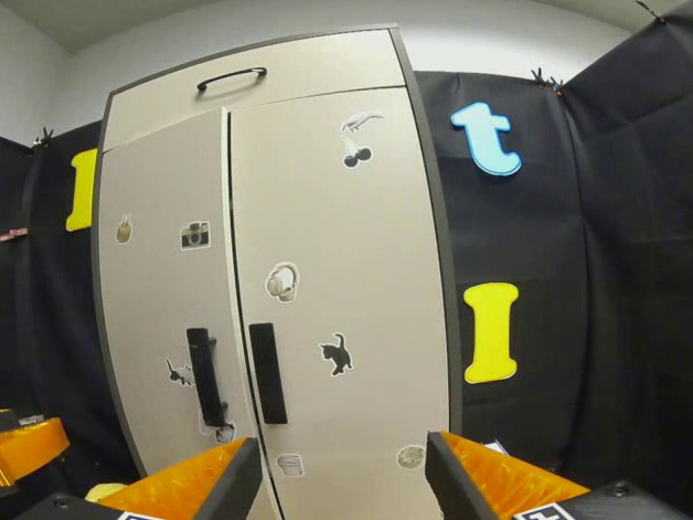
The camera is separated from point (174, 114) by 46.8 cm.
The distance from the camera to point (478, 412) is 92.7 cm.
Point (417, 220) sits 43.0 cm from the camera.
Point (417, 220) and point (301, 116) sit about 22.6 cm from each other.
